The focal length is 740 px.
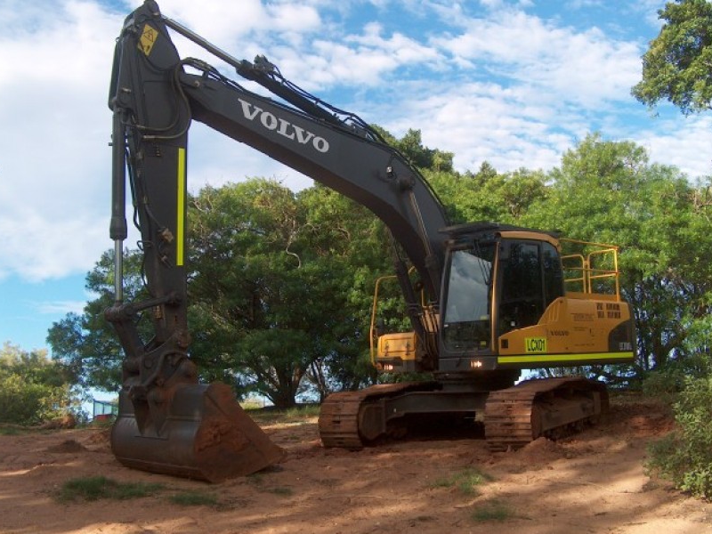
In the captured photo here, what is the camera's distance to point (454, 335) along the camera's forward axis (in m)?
9.66

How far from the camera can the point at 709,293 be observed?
16.2 m

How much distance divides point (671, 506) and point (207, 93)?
643cm

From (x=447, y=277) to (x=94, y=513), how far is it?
5373mm

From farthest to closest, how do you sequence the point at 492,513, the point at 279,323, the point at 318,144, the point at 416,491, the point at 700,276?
the point at 279,323 → the point at 700,276 → the point at 318,144 → the point at 416,491 → the point at 492,513

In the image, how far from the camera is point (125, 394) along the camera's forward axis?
7.63m

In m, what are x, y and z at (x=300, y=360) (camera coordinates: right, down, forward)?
(-1.49, 2.52, 19.79)

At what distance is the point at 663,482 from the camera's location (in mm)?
6761

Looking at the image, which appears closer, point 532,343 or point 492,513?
point 492,513

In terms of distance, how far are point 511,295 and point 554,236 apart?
141 centimetres

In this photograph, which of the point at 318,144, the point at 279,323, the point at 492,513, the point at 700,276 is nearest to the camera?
the point at 492,513

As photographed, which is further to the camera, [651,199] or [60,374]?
[60,374]

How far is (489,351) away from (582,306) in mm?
1808

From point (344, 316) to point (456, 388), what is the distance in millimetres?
10794

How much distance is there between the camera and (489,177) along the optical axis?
31.6 metres

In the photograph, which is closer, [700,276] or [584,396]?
[584,396]

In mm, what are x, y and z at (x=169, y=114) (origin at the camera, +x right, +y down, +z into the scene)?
(-2125, -1740, 8409)

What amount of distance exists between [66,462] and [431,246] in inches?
212

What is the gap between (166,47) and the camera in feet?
28.0

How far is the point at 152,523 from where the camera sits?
574cm

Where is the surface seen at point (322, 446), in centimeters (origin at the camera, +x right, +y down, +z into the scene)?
(-48, 256, 1053)

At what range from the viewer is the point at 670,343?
17328 mm

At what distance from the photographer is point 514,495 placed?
670 centimetres
